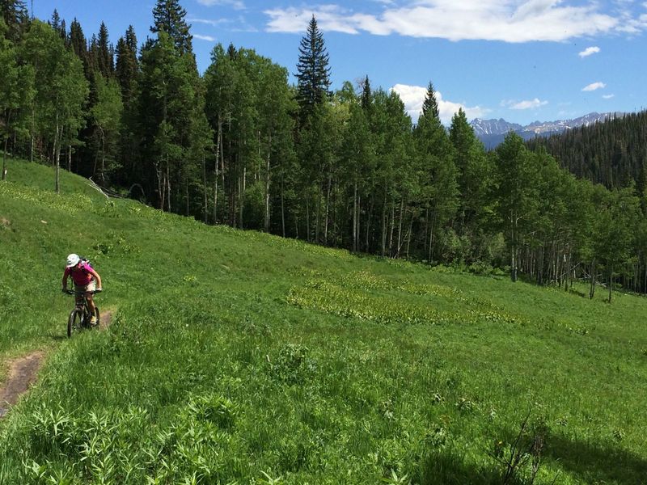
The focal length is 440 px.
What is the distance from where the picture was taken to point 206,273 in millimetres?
27703

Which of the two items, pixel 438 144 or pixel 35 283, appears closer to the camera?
pixel 35 283

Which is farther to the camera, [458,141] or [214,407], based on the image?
[458,141]

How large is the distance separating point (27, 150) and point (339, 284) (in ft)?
191

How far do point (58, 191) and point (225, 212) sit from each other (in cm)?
2191

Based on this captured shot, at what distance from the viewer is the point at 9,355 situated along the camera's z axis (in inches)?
380

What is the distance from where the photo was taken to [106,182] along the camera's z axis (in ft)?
235

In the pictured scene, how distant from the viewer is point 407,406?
845cm

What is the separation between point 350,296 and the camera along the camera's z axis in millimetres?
26969

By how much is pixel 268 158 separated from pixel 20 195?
87.6ft

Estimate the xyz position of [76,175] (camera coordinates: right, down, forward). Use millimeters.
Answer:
(-31451, -8493, 56531)

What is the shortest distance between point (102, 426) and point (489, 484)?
5019 mm

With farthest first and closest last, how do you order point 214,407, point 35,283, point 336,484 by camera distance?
point 35,283 > point 214,407 > point 336,484

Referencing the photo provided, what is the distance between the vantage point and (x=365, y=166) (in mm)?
52344

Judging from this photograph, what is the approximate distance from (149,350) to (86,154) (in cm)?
8262

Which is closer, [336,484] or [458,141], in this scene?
[336,484]

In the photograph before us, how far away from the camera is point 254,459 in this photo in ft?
18.3

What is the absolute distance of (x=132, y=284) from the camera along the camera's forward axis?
21422mm

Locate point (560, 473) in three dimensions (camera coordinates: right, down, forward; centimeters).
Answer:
(366, 356, 685)

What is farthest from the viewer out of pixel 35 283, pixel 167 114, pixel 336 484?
pixel 167 114

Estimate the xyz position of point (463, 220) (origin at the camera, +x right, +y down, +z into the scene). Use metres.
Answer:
(21.34, -3.40, 67.94)

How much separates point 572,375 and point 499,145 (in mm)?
43581

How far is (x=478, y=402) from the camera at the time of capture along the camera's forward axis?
32.3 feet
